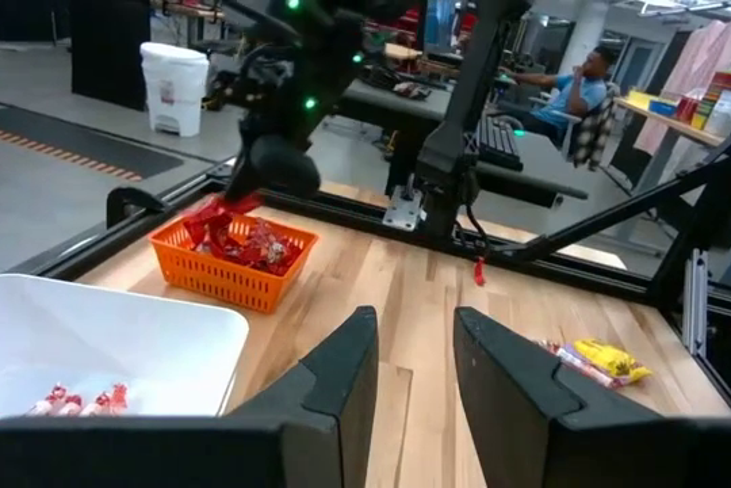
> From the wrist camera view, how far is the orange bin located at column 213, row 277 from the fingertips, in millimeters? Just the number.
386
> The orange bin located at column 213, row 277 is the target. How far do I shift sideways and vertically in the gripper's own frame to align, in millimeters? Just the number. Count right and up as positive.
(-181, -127)
